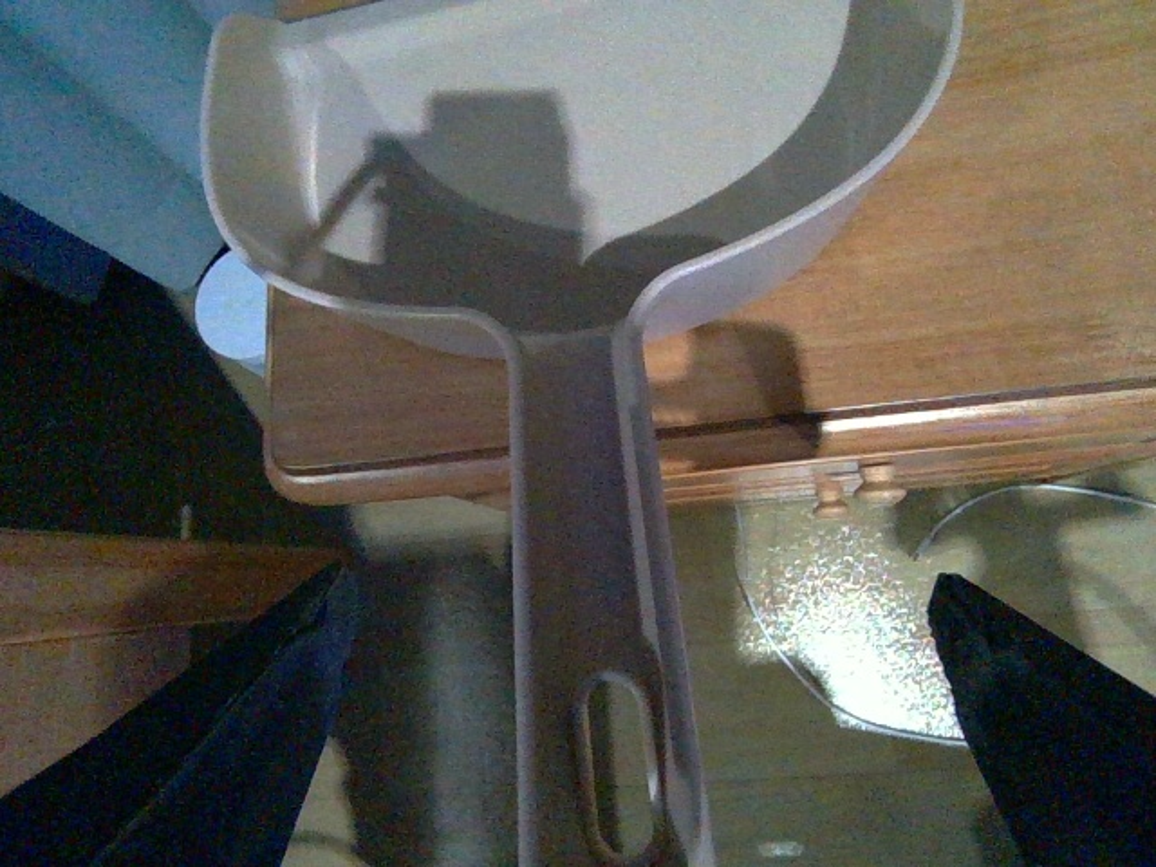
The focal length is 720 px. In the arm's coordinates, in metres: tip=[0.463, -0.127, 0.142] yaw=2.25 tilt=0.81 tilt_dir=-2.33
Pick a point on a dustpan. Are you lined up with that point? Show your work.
Dustpan: pixel (578, 127)
Spot straight below the gripper: (647, 609)
Gap right in the image ~ -0.023 m
Gap up in the image ~ 0.163 m
Image right, in the arm's axes = (cos(yaw), sin(yaw)) = (cos(2.25), sin(2.25)) = (-0.628, 0.778)
Image up, in the arm's axes = (-sin(yaw), cos(yaw)) = (-0.778, -0.628)
Move = gap right * image right + gap up * image up = -0.023 * (-0.628, 0.778) + 0.163 * (-0.778, -0.628) = (-0.112, -0.120) m
Target = tip + move = (0.463, -0.127) + (-0.112, -0.120) = (0.351, -0.247) m
Distance to move = sqrt((-0.112)**2 + (-0.120)**2) = 0.164 m
Lined up (within 0.02 m)? 0.164 >= 0.02, so no
